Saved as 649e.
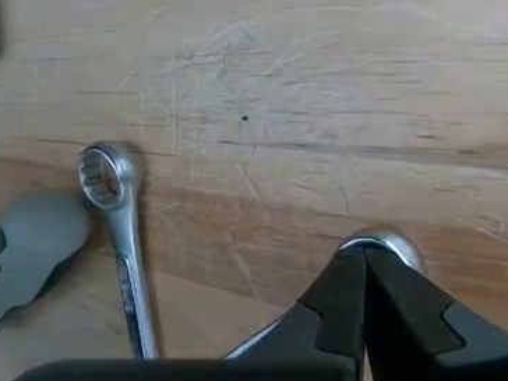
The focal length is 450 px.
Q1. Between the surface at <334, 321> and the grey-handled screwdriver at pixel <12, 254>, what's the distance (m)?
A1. 0.126 m

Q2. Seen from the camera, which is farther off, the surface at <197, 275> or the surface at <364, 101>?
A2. the surface at <197, 275>

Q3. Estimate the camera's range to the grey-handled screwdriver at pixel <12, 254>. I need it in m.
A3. 0.157 m

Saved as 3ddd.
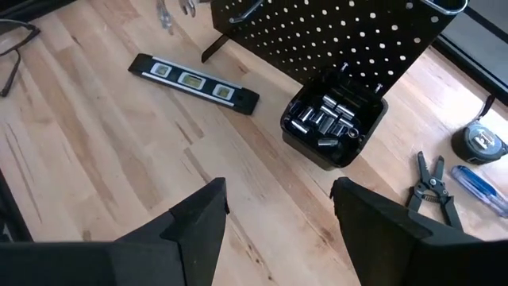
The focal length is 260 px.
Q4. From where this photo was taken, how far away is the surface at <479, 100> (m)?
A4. 0.452 m

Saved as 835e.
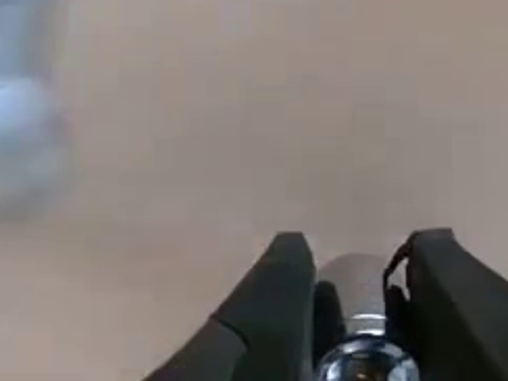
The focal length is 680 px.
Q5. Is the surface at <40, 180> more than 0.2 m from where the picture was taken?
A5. no

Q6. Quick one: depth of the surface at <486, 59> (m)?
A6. 0.111 m

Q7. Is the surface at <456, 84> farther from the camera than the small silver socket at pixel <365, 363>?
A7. yes

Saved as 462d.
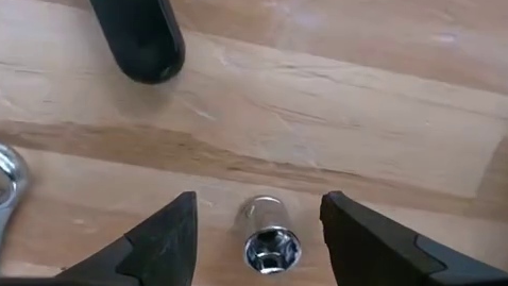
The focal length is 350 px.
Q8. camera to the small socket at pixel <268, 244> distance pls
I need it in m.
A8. 0.106 m

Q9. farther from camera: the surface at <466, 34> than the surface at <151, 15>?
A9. yes

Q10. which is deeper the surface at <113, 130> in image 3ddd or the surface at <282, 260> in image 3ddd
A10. the surface at <113, 130> in image 3ddd

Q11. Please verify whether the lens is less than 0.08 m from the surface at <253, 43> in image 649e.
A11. no

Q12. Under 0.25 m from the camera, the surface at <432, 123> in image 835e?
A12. yes

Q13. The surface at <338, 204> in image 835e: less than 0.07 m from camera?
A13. no

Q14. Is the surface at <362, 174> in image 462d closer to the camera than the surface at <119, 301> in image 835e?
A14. yes

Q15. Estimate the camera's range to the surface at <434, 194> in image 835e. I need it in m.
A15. 0.123 m

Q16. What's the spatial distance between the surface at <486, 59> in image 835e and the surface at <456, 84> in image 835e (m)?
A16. 0.006 m

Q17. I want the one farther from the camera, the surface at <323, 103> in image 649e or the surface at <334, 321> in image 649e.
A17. the surface at <323, 103> in image 649e

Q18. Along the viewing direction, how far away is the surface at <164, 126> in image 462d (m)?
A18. 0.106 m

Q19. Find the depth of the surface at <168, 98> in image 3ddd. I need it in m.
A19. 0.433 m

